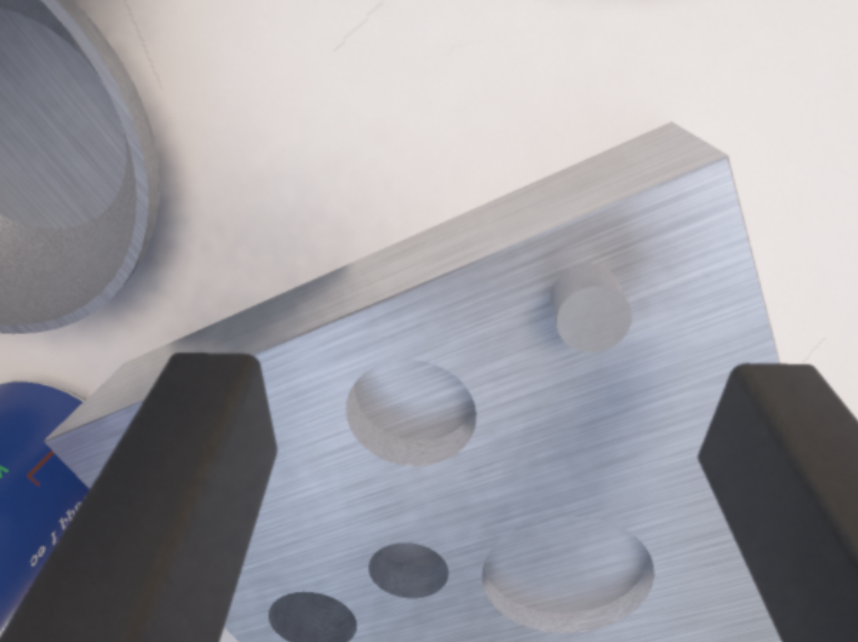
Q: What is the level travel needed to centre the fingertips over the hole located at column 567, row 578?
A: 0.093 m.
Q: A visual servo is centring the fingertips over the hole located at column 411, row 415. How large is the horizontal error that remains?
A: 0.037 m.
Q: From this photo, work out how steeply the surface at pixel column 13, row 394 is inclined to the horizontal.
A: 90 deg.
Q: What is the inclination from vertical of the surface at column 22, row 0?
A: 47 deg.
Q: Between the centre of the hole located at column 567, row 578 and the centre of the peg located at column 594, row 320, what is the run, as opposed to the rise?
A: 0.093 m.
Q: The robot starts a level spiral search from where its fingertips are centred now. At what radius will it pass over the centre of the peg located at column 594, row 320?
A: 0.021 m.
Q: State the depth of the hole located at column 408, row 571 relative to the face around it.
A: 0.012 m.
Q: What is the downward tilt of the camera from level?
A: 62 deg.
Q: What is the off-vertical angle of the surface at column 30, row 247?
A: 46 deg.
